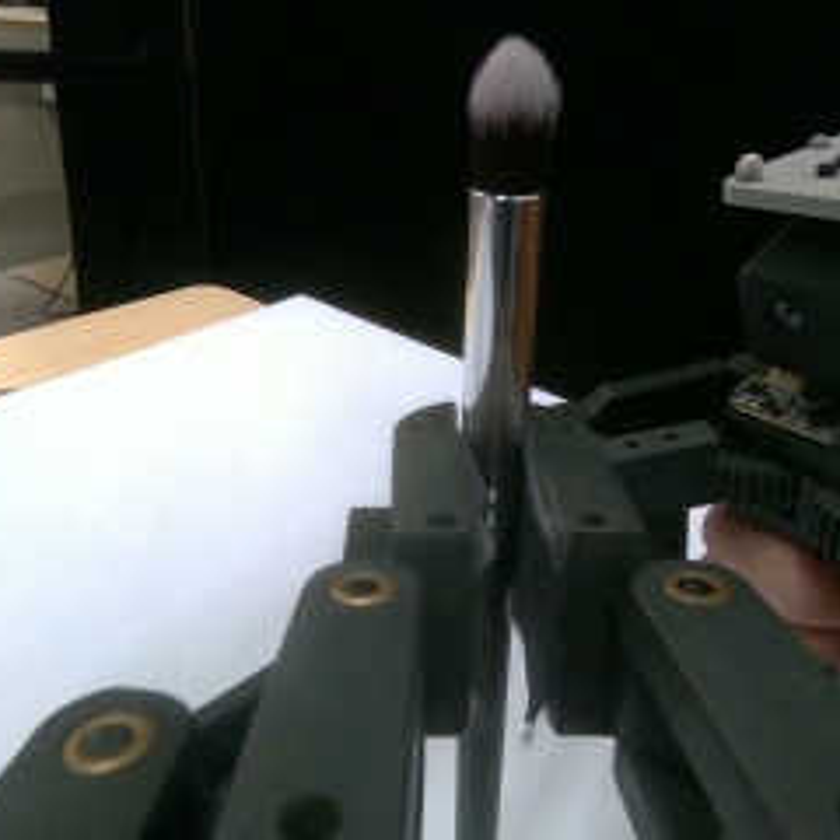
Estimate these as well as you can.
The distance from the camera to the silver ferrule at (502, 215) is 8.0 cm.
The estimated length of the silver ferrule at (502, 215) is 3.6 cm.
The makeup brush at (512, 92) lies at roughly 7.6 cm from the camera.
